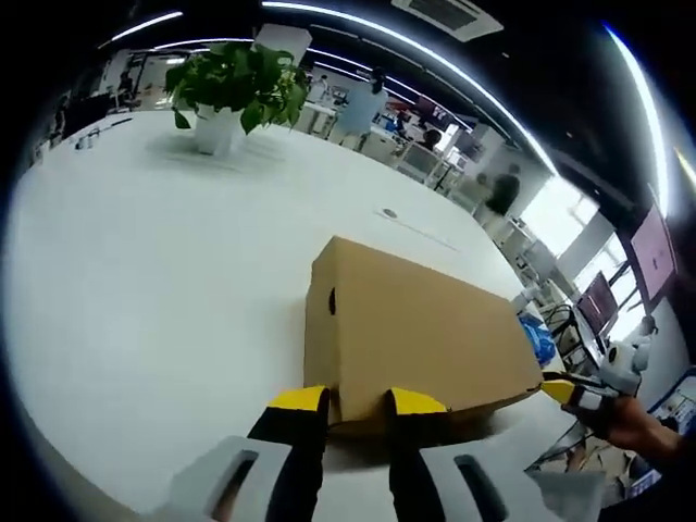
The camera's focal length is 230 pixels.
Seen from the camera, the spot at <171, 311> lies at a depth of 7 in.
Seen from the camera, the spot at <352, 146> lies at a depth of 95 in.
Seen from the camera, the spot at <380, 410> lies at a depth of 4 in.
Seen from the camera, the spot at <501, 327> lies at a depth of 9 in.
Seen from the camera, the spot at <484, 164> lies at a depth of 176 in.
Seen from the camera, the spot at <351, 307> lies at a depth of 6 in.
